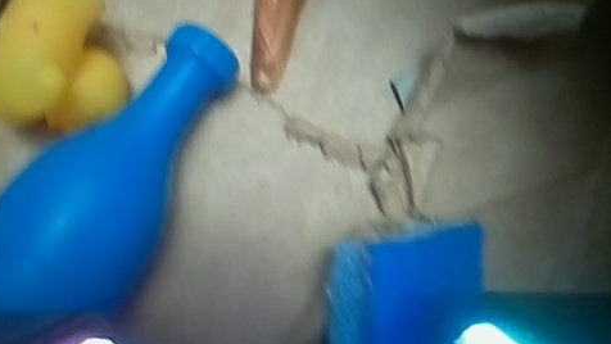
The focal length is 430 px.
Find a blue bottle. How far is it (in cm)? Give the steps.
Position in the image: (66, 243)
Edge pixels: (44, 153), (158, 244)
Size in the image = √((158 − 44)² + (244 − 153)²) = 146 px
True size ≈ 2.8 cm
Distance = focal length × true size ÷ size in the image = 430 × 2.8 ÷ 146 = 8.2 cm
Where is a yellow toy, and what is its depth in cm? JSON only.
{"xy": [37, 72], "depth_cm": 7.7}
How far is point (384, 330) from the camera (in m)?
0.079
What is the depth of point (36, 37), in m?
0.075
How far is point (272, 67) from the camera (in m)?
0.104
